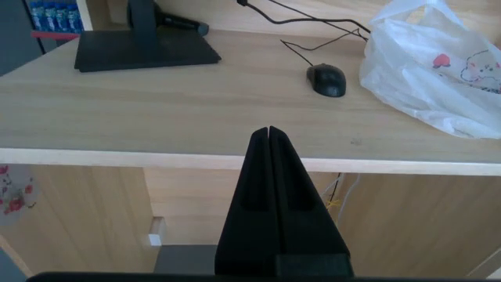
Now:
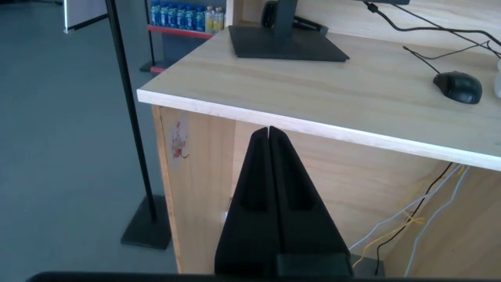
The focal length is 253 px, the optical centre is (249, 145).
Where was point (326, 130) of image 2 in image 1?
[126, 158]
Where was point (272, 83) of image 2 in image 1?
[98, 101]
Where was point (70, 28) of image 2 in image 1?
out of view
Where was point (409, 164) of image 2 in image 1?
hidden
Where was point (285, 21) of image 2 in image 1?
[142, 23]
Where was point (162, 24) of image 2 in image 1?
[48, 30]
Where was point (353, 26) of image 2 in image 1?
[233, 21]
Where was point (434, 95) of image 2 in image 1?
[290, 91]
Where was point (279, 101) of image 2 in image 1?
[86, 126]
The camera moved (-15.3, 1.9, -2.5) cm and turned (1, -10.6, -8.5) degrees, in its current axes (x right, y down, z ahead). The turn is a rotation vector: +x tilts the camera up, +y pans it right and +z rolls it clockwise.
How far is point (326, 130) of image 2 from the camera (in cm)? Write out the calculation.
Match in image 1: (126, 158)
Lens distortion: small
With the camera's turn undone = (126, 158) rotated by (-1, 10.6, 8.5) degrees = (179, 148)
Parallax in x = 179 - 326 = -147 px
Pixels from centre = 179 - 249 = -70 px
Depth = (focal length · move right - pixels from centre · move ahead) / parallax = (253 · (-15.3) - (-70) · (-2.5)) / (-147) = (-3870.9 - 175) / (-147) = -4045.9 / (-147) = 27.5 cm
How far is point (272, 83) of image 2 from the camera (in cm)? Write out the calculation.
Match in image 1: (98, 101)
Lens distortion: small
With the camera's turn undone = (98, 101) rotated by (-1, 10.6, 8.5) degrees = (163, 92)
Parallax in x = 163 - 272 = -109 px
Pixels from centre = 163 - 249 = -86 px
Depth = (focal length · move right - pixels from centre · move ahead) / parallax = (253 · (-15.3) - (-86) · (-2.5)) / (-109) = (-3870.9 - 215) / (-109) = -4085.9 / (-109) = 37.5 cm
